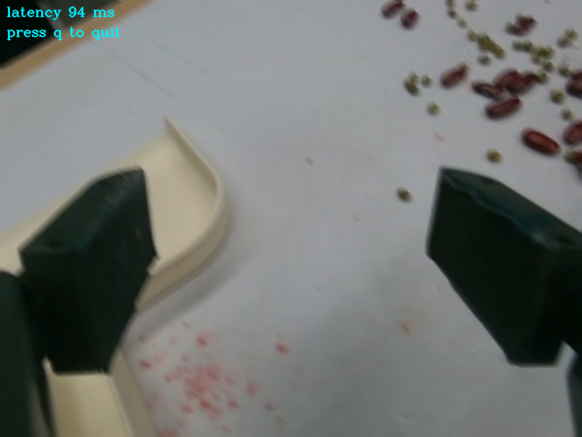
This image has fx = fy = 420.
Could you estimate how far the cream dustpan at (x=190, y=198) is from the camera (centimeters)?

20.8

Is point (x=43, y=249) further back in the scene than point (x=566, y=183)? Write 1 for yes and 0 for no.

0

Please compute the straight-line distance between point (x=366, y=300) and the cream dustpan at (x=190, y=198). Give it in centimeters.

10.2

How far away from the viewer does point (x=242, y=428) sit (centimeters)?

13.9

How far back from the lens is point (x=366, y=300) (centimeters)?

15.9

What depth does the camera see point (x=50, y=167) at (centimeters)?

25.2

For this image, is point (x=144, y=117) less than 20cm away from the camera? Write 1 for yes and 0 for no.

0

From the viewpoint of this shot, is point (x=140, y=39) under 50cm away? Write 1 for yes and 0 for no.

1

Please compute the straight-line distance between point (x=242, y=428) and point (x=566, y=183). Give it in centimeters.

15.8

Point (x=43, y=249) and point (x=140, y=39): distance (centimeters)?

31.9

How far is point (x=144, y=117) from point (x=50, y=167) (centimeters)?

6.6

